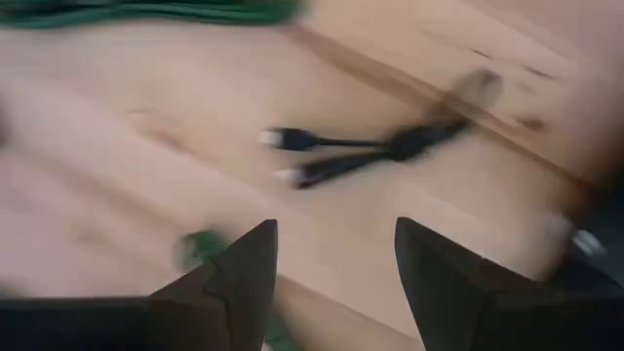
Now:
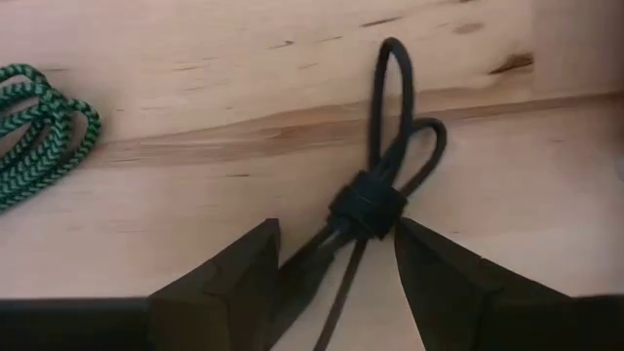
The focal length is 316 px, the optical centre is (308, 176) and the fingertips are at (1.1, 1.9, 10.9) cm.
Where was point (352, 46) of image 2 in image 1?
[459, 58]
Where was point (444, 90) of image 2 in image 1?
[487, 112]
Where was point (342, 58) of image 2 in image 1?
[450, 61]
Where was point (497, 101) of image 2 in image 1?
[510, 137]
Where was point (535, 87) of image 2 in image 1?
[534, 143]
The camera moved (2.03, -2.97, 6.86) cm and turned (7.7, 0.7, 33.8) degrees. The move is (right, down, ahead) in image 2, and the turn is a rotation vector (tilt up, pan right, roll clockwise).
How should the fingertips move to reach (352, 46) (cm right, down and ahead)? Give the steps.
Same point in image 1: (459, 58)
Lens distortion: small
With the camera's turn undone = (459, 58) rotated by (-7.7, -0.7, -33.8) degrees = (373, 44)
Parallax in x = 373 - 352 = 21 px
Pixels from centre = 373 - 308 = 65 px
Depth = (focal length · move right - pixels from centre · move ahead) / parallax = (316 · 2.03 - 65 · 6.86) / 21 = (641.48 - 445.9) / 21 = 195.58 / 21 = 9.3 cm
Right of the camera = (x - centre x) · depth / focal length = (352 - 308) · 9.3 / 316 = 1.3 cm
Down from the camera = (y - centre y) · depth / focal length = (46 - 176) · 9.3 / 316 = -3.8 cm
Offset = (right, down, depth) - fingertips = (1.3, -3.8, 9.3) - (1.1, 1.9, 10.9) = (0.2, -5.7, -1.6) cm
Would the fingertips close on that exact spot? no
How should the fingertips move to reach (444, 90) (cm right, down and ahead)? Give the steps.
Same point in image 1: (487, 112)
Lens distortion: small, but there's too little parallax to triangulate reliably
Depth ≈ 9.7 cm
Right of the camera = (x - centre x) · depth / focal length = (444 - 308) · 9.7 / 316 = 4.2 cm
Down from the camera = (y - centre y) · depth / focal length = (90 - 176) · 9.7 / 316 = -2.6 cm
Offset = (right, down, depth) - fingertips = (4.2, -2.6, 9.7) - (1.1, 1.9, 10.9) = (3.1, -4.5, -1.2) cm
Would the fingertips close on that exact spot? no
